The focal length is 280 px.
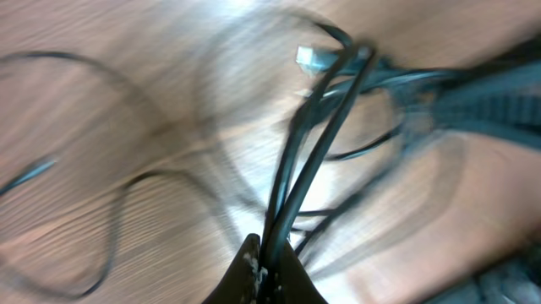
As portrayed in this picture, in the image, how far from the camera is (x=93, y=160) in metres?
0.257

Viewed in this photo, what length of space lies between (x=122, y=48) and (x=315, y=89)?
18.1cm

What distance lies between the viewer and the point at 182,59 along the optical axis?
0.809 feet

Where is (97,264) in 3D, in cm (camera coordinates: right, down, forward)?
(-18.5, 12.0, 29.0)

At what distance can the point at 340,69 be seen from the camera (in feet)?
0.918

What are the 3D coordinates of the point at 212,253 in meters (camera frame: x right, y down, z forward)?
(-0.068, 0.117, 0.315)

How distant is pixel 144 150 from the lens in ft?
0.866

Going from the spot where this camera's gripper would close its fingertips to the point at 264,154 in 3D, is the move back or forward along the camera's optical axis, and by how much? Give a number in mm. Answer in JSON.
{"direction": "forward", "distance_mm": 196}

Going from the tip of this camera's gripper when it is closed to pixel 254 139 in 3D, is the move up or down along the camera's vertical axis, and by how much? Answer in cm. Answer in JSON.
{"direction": "up", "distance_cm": 4.7}

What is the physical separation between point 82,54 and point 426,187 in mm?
400

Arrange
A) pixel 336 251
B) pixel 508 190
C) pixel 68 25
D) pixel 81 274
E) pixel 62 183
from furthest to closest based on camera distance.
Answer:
pixel 508 190 > pixel 336 251 > pixel 81 274 > pixel 62 183 > pixel 68 25

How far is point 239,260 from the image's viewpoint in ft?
0.238

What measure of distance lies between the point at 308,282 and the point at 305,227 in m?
0.277

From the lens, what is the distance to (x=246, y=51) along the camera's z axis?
25.6 cm

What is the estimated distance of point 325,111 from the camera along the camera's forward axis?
289 millimetres

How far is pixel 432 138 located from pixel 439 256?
0.611 ft

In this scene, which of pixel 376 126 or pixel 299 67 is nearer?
pixel 299 67

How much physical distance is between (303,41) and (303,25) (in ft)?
0.047

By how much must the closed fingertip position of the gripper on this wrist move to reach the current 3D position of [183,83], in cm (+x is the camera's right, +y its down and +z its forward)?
(-8.0, -9.8, 15.8)

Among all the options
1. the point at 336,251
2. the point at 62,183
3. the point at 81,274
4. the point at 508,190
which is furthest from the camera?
the point at 508,190

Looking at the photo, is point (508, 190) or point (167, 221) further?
point (508, 190)

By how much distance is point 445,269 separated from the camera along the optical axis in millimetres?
405

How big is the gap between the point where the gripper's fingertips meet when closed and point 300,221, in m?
0.239

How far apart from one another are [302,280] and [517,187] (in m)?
0.471

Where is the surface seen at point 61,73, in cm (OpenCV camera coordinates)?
(-17.8, -6.7, 23.0)

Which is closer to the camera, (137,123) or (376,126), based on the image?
(137,123)

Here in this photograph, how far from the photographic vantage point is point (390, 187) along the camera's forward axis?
33.9 cm
